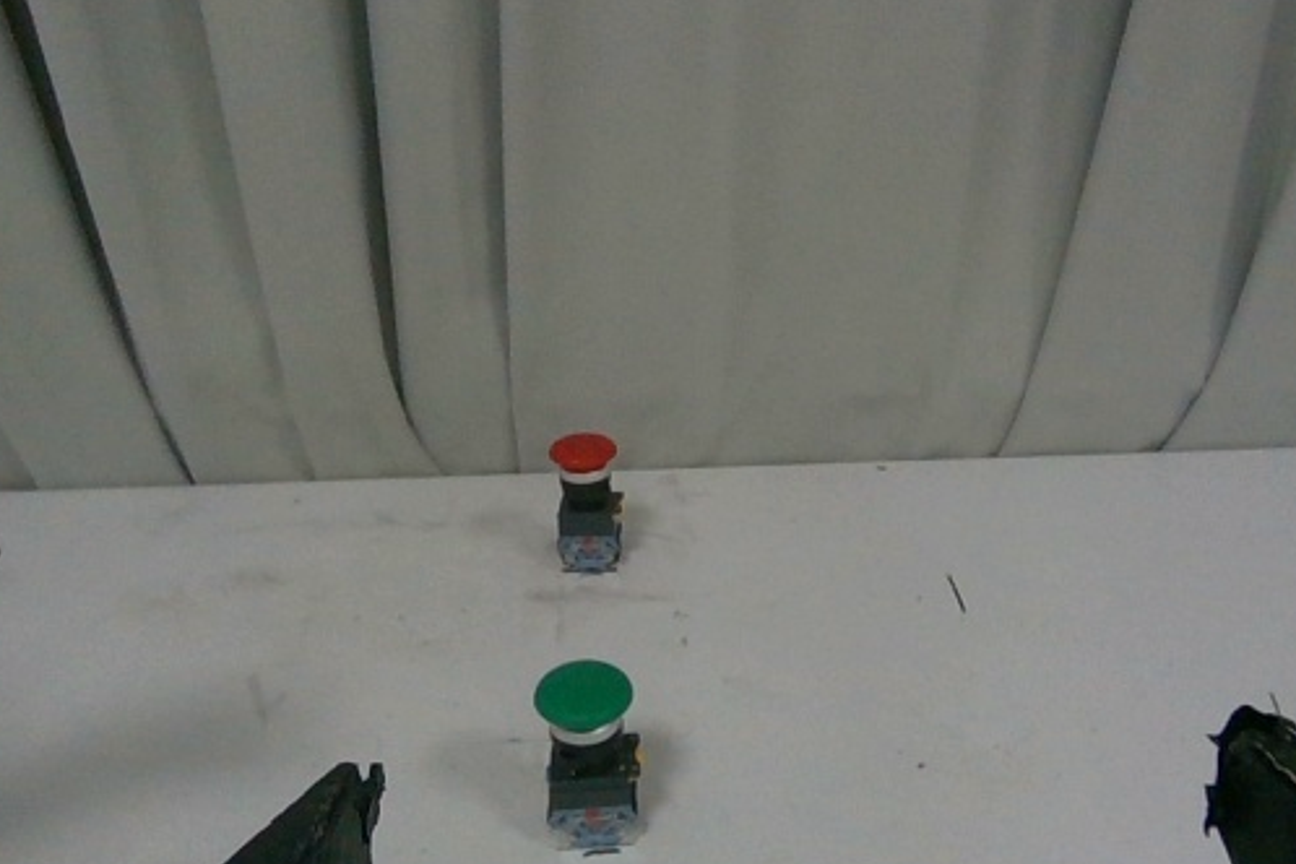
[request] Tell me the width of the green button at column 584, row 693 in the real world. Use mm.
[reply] 37
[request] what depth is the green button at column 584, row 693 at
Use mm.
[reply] 402
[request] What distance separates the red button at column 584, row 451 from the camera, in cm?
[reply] 58.4
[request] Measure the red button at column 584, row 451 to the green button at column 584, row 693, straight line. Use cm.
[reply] 21.3
